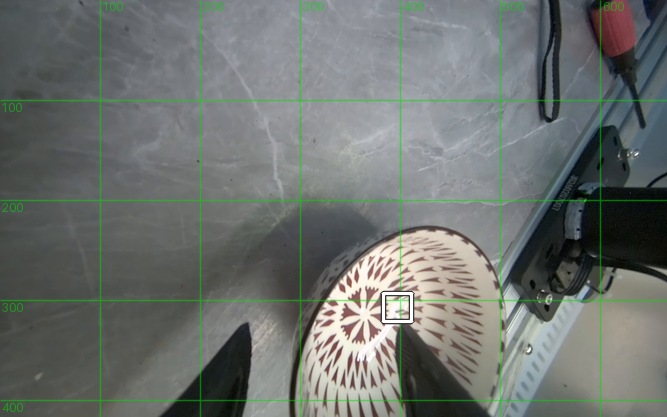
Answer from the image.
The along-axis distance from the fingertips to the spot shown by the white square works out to 44 mm.
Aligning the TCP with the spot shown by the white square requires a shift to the right.
